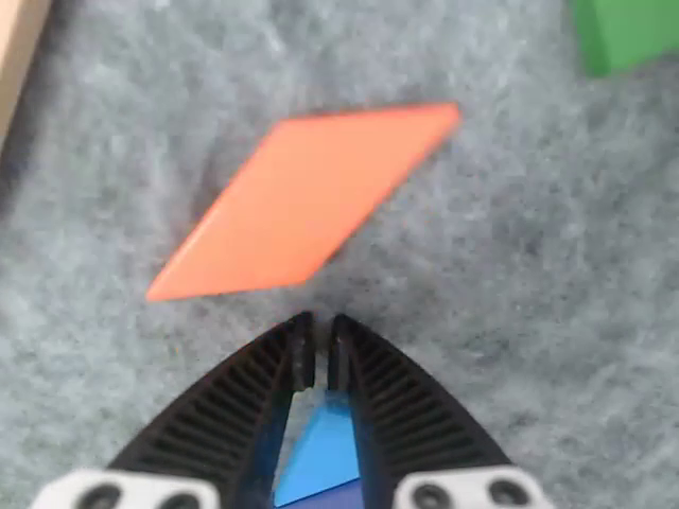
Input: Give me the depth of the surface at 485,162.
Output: The surface at 485,162 sits about 103 millimetres away.
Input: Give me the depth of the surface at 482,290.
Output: The surface at 482,290 sits about 113 millimetres away.
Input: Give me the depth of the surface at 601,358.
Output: The surface at 601,358 sits about 121 millimetres away.
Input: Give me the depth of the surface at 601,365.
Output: The surface at 601,365 sits about 122 millimetres away.
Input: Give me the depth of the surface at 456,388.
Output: The surface at 456,388 sits about 123 millimetres away.
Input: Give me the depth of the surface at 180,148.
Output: The surface at 180,148 sits about 99 millimetres away.
